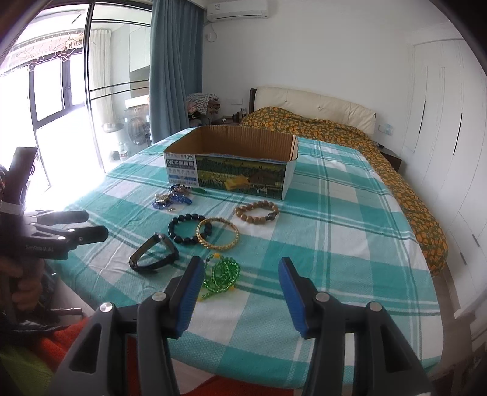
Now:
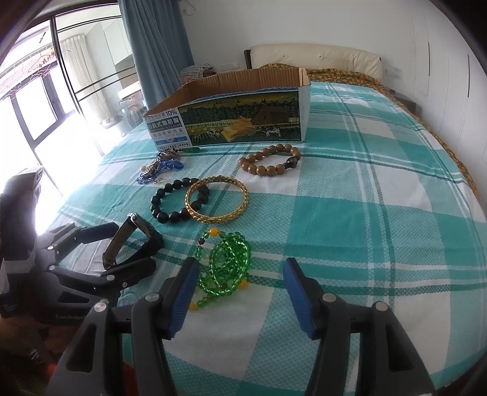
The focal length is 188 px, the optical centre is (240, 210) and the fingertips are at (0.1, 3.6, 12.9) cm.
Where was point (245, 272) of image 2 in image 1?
[234, 281]
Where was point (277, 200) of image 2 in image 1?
[257, 241]
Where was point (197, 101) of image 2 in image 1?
[211, 155]
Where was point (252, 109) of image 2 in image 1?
[251, 171]
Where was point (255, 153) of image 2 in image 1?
[246, 205]
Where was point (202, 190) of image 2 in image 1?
[208, 225]
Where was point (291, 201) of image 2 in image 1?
[266, 243]
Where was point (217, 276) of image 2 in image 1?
[216, 282]
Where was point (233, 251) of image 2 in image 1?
[228, 268]
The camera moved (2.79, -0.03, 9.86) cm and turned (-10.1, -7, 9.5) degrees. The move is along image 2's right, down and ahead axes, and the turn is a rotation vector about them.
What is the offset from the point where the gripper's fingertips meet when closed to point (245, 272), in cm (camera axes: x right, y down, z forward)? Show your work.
Same point in image 1: (234, 281)
Lens distortion: too large to triangulate
Estimated depth: about 12.2 cm
Right of the camera: about 0.4 cm
Down from the camera: about 4.2 cm
From the fingertips = (right, down, depth) - fingertips = (0.4, 4.2, 12.2) - (0.1, 3.6, 12.9) = (0.3, 0.6, -0.7) cm
Would closing now pinch that exact spot? yes
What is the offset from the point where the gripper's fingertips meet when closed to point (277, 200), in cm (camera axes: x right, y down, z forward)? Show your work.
Same point in image 1: (257, 241)
Lens distortion: small
Without the rotation = (257, 241) rotated by (10.1, 7, -9.5) degrees = (282, 203)
Disparity in x = 282 - 277 = 5 px, too small to triangulate
Estimated depth: about 18.8 cm
Right of the camera = (x - centre x) * depth / focal length = (277 - 240) * 18.8 / 188 = 3.7 cm
Down from the camera = (y - centre y) * depth / focal length = (200 - 210) * 18.8 / 188 = -1.0 cm
From the fingertips = (right, down, depth) - fingertips = (3.7, -1.0, 18.8) - (0.1, 3.6, 12.9) = (3.6, -4.6, 5.9) cm
Would closing now pinch that exact spot? no
